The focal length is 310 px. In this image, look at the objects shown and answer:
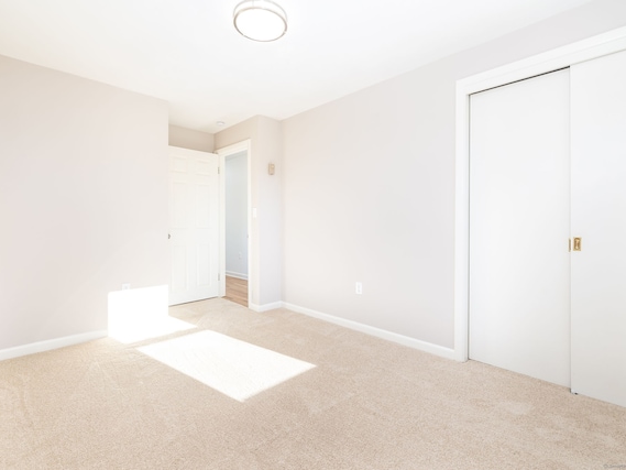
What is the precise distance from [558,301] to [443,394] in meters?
1.06

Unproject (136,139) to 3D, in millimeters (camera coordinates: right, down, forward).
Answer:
(-1924, -1045, 3390)

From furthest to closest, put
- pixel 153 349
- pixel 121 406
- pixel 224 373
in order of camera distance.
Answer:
pixel 153 349 > pixel 224 373 > pixel 121 406

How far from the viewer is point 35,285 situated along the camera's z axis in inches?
110

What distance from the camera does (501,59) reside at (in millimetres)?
2404

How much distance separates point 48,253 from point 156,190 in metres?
1.17

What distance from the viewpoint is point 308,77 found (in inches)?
120

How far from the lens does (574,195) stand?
211 cm

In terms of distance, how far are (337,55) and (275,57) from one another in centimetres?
53

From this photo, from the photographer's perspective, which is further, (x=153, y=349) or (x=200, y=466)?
(x=153, y=349)

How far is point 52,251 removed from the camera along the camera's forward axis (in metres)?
2.87

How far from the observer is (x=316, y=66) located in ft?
9.35

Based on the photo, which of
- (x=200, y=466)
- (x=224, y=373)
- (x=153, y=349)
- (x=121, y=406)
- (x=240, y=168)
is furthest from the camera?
(x=240, y=168)

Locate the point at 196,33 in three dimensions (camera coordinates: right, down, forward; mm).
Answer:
(-875, -1508, 2331)

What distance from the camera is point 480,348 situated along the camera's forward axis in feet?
8.56

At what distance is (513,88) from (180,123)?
3985 mm

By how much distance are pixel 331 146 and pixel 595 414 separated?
10.2 feet

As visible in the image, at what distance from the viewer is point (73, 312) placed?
9.77 feet

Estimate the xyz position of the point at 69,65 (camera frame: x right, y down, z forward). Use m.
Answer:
(-2.19, -1.53, 2.79)

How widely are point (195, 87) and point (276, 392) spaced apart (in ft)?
9.86

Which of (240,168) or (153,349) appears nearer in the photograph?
(153,349)

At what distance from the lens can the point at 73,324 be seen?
2.98 meters

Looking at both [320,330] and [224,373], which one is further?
[320,330]
